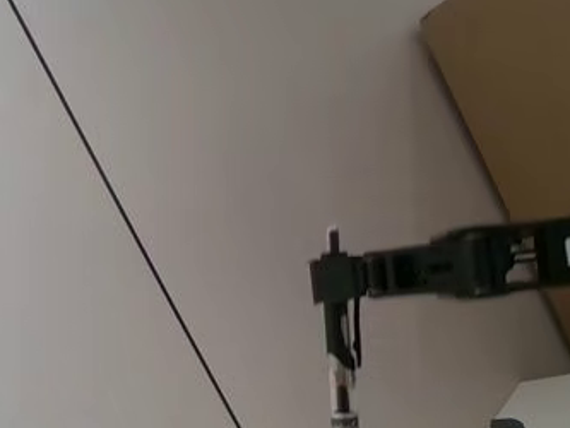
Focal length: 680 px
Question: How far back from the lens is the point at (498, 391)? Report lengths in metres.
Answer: approximately 0.863 m

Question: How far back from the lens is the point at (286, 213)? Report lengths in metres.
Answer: approximately 0.705 m

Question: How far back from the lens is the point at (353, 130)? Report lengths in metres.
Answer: approximately 0.819 m

